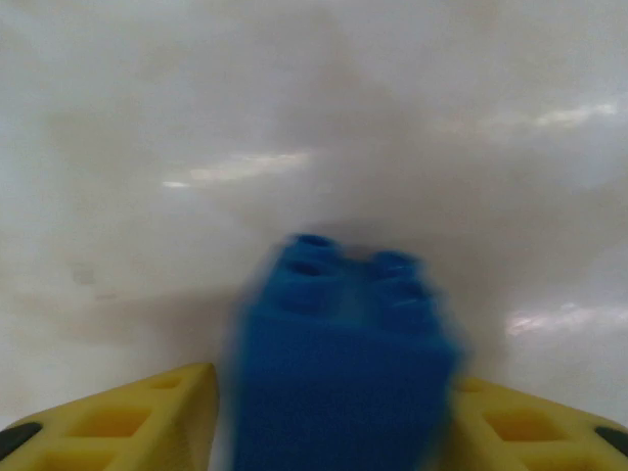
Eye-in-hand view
distance camera to the blue brick seen at (344, 339) (cm): 6.0
depth reading for the table seen at (196, 113) (cm): 8.1
estimated 3D distance, the table seen at (196, 113) to the blue brick seen at (344, 339) (cm): 5.4
depth at the surface at (404, 235) (cm): 8.4
